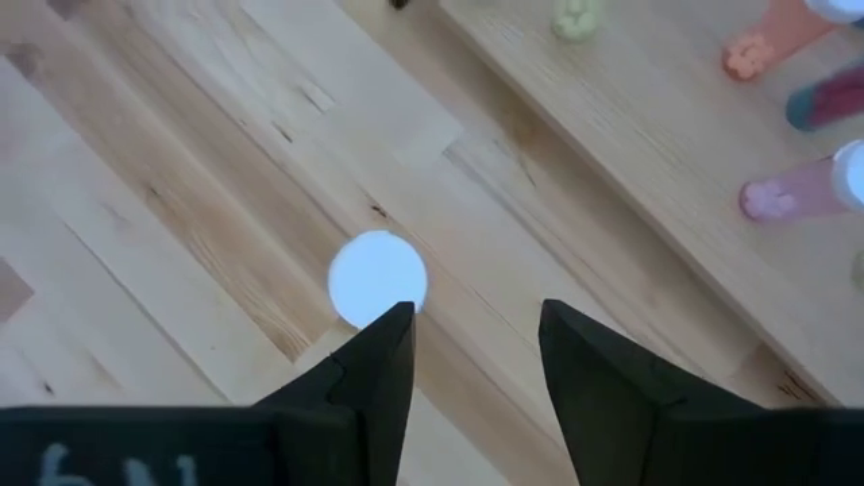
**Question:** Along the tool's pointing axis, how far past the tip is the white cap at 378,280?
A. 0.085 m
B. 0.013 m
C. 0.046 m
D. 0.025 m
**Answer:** A

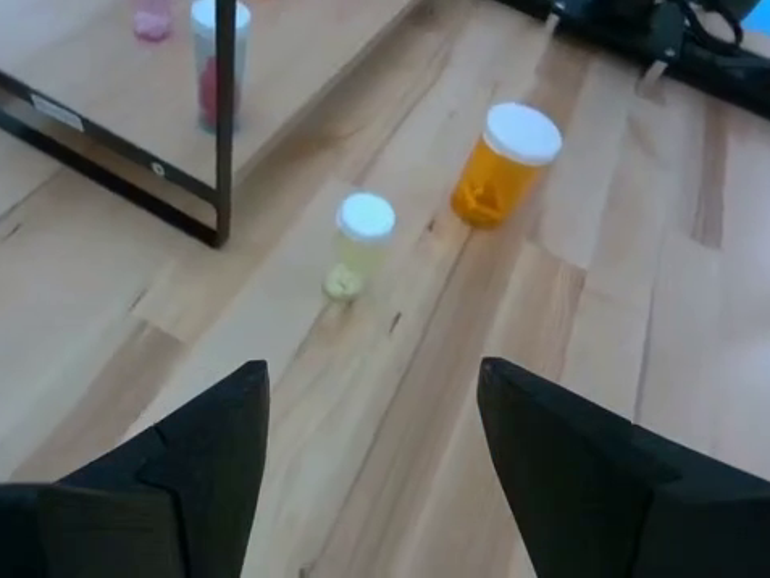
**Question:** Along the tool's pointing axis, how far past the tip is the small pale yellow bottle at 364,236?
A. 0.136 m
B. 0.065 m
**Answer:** A

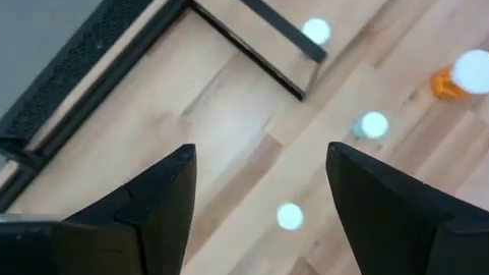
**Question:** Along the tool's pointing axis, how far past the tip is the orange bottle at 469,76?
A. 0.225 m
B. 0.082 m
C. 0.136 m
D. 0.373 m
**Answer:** A

